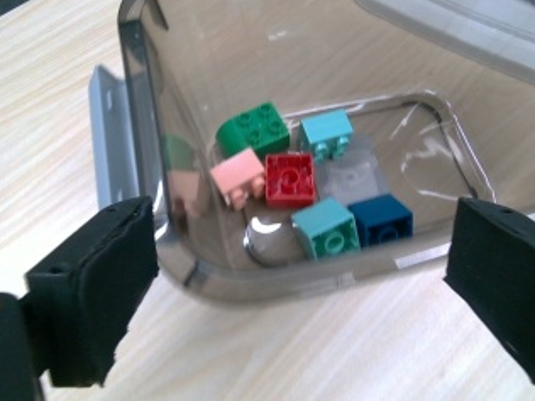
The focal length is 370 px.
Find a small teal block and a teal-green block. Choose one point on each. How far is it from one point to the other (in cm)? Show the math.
Small teal block: at (327, 127), depth ≈ 24.9 cm
Teal-green block: at (256, 131), depth ≈ 25.7 cm
Offset in the image plane ≈ 4.8 cm
Depth offset = 25.7 - 24.9 = 0.8 cm
Total distance = √(offset in the image plane² + depth offset²) = √(4.8² + 0.8²) = 4.9 cm
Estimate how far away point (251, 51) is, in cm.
31.6
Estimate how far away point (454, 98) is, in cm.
30.1
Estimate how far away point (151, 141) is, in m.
0.142
